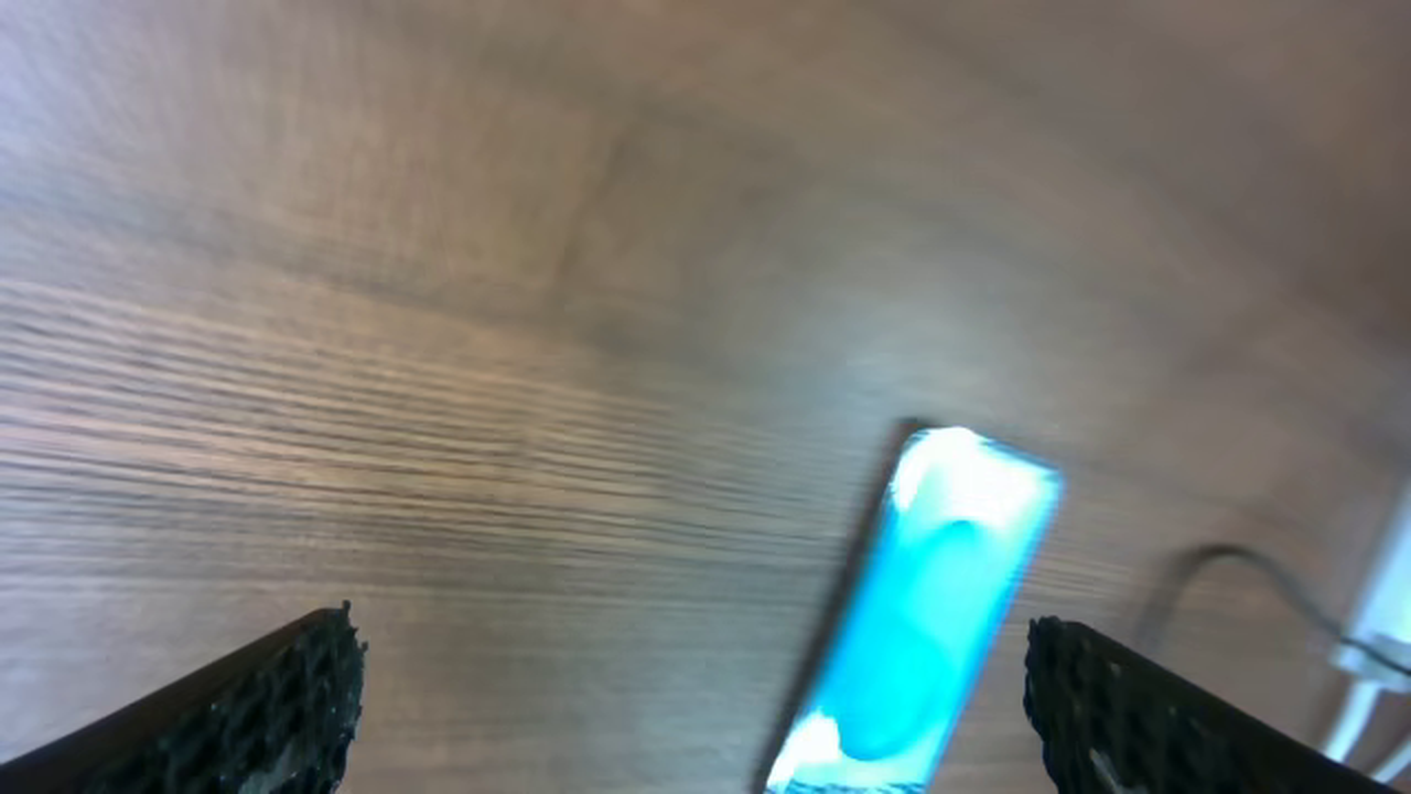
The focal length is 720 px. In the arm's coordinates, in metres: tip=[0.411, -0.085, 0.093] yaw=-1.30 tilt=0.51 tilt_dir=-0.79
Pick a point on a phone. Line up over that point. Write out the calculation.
Phone: pixel (962, 510)
Spot straight below the gripper: (535, 457)
Offset right in the image ≈ 0.141 m
Offset up in the image ≈ -0.034 m
Image right, in the arm's axes = (cos(yaw), sin(yaw)) = (cos(-1.30), sin(-1.30)) = (0.267, -0.964)
Image up, in the arm's axes = (-sin(yaw), cos(yaw)) = (0.964, 0.267)
Move = offset right × image right + offset up × image up = 0.141 × (0.267, -0.964) + (-0.034) × (0.964, 0.267) = (0.005, -0.145) m
Target = tip + move = (0.411, -0.085) + (0.005, -0.145) = (0.416, -0.230) m
Length of the move = √(0.005² + (-0.145)²) = 0.145 m
Lined up already (within 0.02 m)? 0.145 ≥ 0.02, so no
